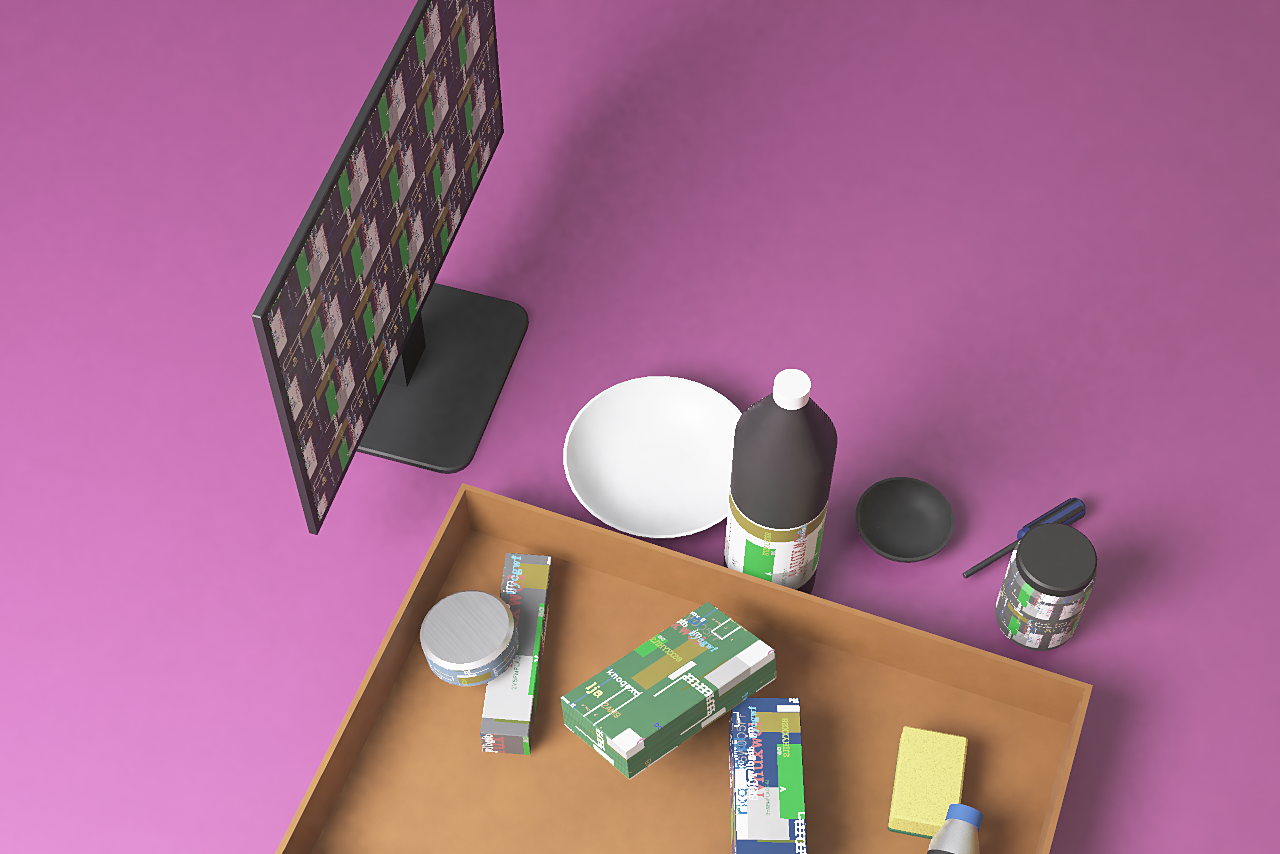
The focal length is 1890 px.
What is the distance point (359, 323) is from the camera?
5.513ft

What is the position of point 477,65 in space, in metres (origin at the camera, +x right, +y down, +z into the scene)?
(-0.158, -0.352, 1.840)

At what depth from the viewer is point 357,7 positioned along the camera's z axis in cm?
223.5

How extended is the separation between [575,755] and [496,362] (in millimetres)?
441

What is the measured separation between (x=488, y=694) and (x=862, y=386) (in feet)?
1.703

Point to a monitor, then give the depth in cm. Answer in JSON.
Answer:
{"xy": [389, 269], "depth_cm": 172.7}

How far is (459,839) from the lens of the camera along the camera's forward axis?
64.71 inches

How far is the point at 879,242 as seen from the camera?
6.674 feet

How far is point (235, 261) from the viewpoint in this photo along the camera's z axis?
6.608 ft

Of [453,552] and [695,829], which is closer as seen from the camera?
[695,829]

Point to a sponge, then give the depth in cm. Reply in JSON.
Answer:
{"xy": [926, 781], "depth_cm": 164.1}

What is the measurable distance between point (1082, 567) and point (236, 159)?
103.1 centimetres

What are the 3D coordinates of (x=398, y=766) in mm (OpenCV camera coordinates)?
(-215, 303, 1682)

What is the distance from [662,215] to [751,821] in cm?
73.6

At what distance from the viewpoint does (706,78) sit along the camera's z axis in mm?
2172

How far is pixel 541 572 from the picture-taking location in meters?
1.751

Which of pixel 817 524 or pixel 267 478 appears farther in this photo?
pixel 267 478

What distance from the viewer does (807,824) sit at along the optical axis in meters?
1.653
